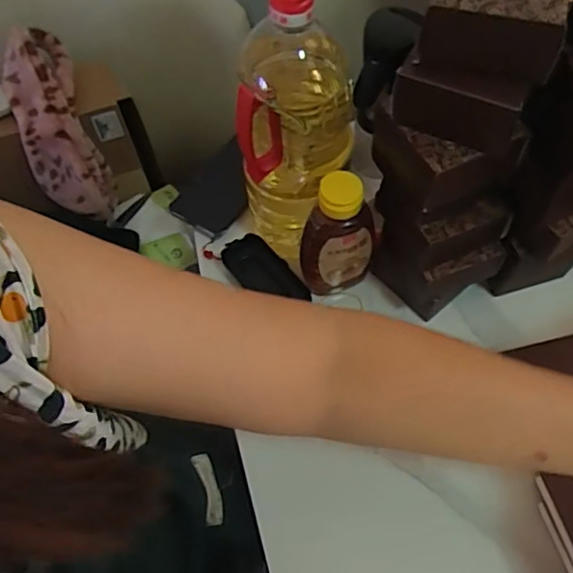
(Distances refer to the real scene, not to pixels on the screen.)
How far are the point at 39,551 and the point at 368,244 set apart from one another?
0.41 m

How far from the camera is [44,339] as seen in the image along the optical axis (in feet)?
0.85

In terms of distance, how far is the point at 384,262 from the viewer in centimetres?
61.9

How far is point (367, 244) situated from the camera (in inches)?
22.86

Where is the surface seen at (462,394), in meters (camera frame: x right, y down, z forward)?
(0.108, 0.066, 0.351)

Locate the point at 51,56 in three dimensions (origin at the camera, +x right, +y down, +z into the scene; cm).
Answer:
(-28.2, -27.6, 72.2)

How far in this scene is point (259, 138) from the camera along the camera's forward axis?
0.60 m

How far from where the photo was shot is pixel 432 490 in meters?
0.54

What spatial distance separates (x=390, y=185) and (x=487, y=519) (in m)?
0.32

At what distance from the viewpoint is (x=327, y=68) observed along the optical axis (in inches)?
20.84

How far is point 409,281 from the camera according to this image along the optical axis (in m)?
0.58

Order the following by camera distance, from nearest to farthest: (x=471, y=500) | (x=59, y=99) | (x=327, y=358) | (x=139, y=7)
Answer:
(x=327, y=358)
(x=471, y=500)
(x=59, y=99)
(x=139, y=7)

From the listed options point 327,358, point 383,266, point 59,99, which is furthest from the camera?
point 59,99

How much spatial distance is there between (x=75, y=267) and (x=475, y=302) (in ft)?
1.50

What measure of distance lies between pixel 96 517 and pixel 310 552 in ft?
1.10

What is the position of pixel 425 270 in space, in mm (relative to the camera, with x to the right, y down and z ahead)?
(131, -15, 544)

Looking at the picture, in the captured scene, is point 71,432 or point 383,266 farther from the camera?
point 383,266

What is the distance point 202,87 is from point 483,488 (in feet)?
2.19

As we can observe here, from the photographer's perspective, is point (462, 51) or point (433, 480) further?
point (433, 480)

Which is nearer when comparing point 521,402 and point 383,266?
point 521,402

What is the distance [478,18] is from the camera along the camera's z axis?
38.1 cm

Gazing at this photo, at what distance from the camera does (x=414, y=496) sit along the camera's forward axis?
0.54 metres
